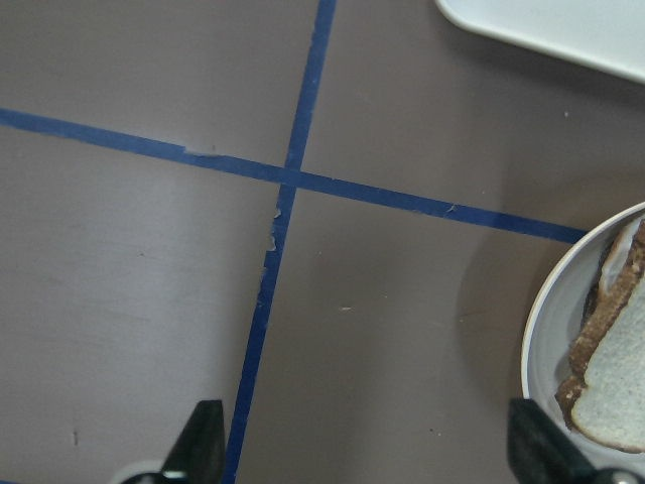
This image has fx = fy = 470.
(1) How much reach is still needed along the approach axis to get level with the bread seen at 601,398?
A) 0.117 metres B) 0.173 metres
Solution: A)
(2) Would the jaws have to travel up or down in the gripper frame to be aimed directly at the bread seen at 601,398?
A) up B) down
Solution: B)
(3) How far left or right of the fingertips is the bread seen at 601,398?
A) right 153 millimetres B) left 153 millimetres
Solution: A)
